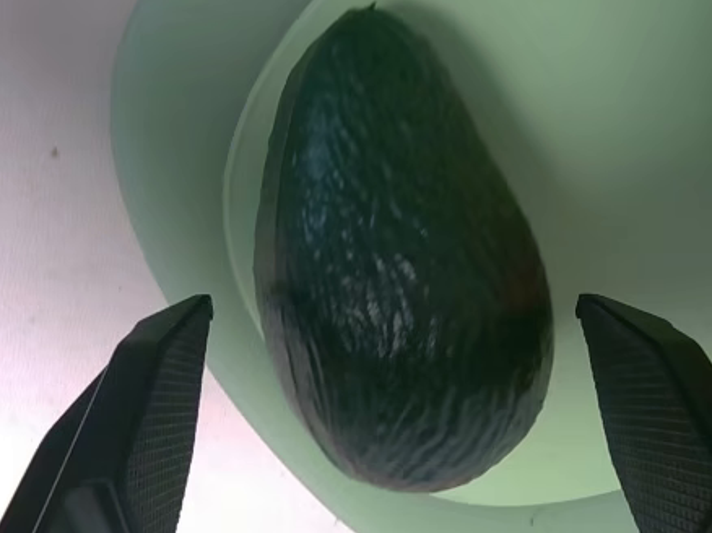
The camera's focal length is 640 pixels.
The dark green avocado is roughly 5.8 cm across.
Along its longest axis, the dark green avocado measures 8.8 cm.
